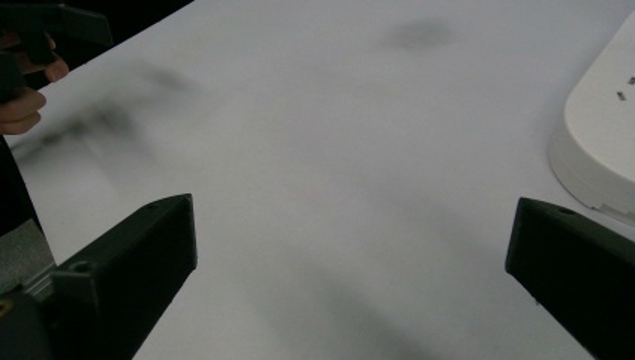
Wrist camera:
1. How much distance lies between the point at x=361, y=120 and the point at x=539, y=278, point to point (centimetres)? Format: JSON
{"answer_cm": 18.5}
2. Is the point at x=539, y=278 or is the point at x=294, y=110 the farther one from the camera? Format: JSON
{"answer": "point at x=294, y=110"}
3. From where this photo was taken, how far away is the point at x=361, y=120 (centimetres)? Format: JSON
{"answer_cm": 25.1}
4. What distance is the point at x=583, y=176 from the camera at (centimetres)? Format: JSON
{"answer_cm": 15.9}
5. Of the point at x=364, y=93 and the point at x=334, y=242, which lies nearer to the camera? Format: JSON
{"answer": "point at x=334, y=242"}
6. Find the distance between the point at x=524, y=152 and the camera. [centimetres] Format: JSON
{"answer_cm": 19.5}
7. What's the as-the-crow-flies distance from the point at x=524, y=152 to the point at x=294, y=110 (centimetres)? Format: JSON
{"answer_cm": 17.4}
